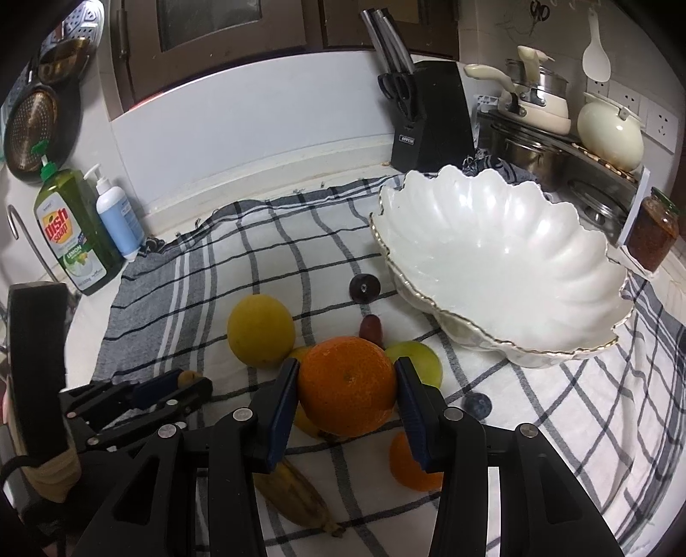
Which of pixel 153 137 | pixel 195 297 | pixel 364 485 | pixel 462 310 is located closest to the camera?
pixel 364 485

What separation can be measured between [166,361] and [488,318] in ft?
1.02

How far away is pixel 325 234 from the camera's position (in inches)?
13.08

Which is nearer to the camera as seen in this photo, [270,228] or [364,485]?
[364,485]

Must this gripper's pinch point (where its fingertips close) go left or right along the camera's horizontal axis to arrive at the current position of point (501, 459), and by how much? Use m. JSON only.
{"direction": "right", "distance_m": 0.046}

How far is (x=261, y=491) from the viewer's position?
12.4cm

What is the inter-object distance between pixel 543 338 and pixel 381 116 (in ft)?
1.59

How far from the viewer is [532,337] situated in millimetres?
193

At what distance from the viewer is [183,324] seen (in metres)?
0.25

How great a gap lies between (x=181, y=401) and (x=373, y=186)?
39.6 cm

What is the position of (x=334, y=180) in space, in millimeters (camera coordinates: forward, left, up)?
(452, 23, 208)

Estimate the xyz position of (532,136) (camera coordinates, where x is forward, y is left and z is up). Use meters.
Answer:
(0.353, -0.365, 0.311)

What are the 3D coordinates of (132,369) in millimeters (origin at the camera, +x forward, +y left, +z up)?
(206, 229, -80)

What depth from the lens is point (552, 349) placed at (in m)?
0.17

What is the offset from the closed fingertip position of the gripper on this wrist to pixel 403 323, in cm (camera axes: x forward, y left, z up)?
(10.1, -4.9, 1.1)

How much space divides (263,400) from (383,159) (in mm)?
530

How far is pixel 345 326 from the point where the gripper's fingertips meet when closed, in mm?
103

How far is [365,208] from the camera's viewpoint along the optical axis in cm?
36.7

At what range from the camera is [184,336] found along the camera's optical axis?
23.5 cm

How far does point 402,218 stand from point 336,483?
254 mm

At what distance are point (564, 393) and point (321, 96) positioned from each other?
54.4 cm

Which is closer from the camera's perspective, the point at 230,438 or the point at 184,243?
the point at 230,438

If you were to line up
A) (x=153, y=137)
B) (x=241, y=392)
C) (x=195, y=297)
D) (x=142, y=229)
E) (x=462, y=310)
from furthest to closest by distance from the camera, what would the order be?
(x=142, y=229) → (x=153, y=137) → (x=195, y=297) → (x=462, y=310) → (x=241, y=392)

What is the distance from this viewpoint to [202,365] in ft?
0.69

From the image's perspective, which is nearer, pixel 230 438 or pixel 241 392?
pixel 230 438

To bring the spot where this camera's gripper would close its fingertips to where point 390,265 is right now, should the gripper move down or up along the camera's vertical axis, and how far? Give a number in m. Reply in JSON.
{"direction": "up", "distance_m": 0.056}

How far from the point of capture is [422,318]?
0.23 m
